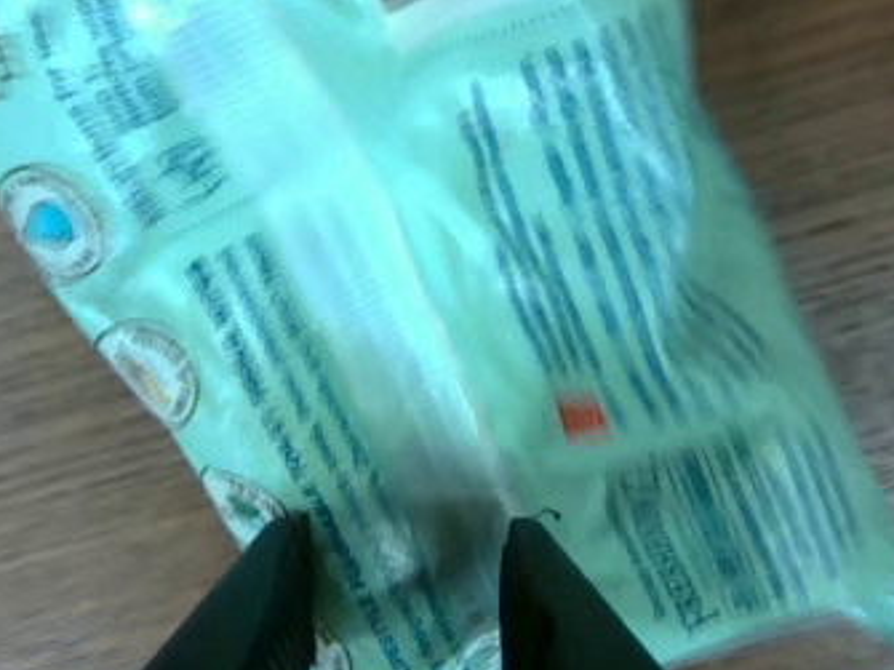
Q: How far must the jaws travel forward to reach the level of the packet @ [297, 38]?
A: 0.9 in
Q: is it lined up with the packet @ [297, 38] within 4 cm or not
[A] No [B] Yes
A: [A] No
